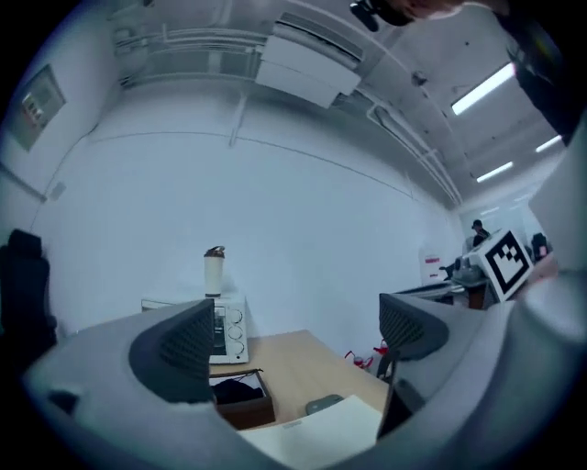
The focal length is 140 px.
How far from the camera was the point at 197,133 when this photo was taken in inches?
32.62

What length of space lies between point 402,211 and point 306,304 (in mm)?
1787

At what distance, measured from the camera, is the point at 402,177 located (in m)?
2.005

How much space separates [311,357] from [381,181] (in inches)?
77.64

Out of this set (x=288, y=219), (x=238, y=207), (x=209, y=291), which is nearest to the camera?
(x=209, y=291)

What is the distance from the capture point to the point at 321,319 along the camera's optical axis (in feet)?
2.794

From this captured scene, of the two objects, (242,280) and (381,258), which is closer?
(242,280)

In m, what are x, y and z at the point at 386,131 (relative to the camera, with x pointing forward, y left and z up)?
(1.460, -1.231, 1.394)

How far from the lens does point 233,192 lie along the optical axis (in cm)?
84.5

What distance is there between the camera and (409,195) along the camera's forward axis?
193.0 cm

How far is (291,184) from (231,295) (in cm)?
85.2

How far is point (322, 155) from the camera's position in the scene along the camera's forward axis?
1.276m

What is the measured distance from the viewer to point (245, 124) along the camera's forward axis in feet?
3.372

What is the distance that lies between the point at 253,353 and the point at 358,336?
86.8 cm

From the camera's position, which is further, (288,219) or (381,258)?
(381,258)

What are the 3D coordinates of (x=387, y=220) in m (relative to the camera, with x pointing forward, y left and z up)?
(1.434, -1.043, 0.138)

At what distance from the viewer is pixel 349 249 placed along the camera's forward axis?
3.612ft

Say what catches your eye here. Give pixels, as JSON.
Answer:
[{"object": "box", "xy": [240, 399]}]
